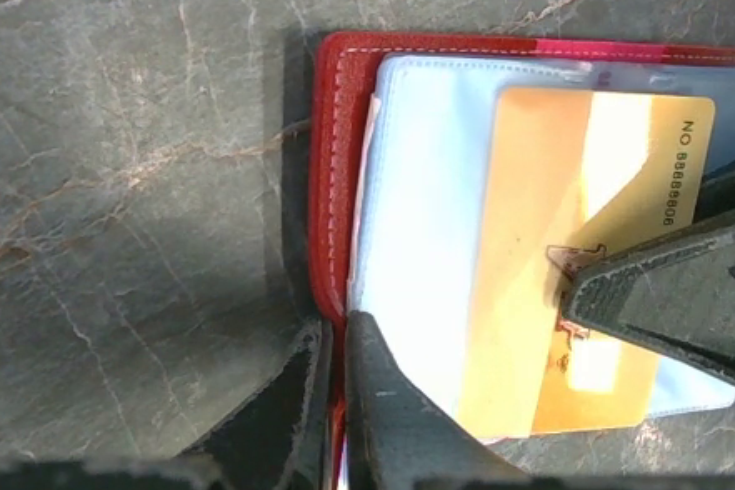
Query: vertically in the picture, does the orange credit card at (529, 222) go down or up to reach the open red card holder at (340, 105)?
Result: Up
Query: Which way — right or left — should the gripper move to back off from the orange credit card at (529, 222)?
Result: Left
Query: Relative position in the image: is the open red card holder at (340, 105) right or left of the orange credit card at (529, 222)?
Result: Left
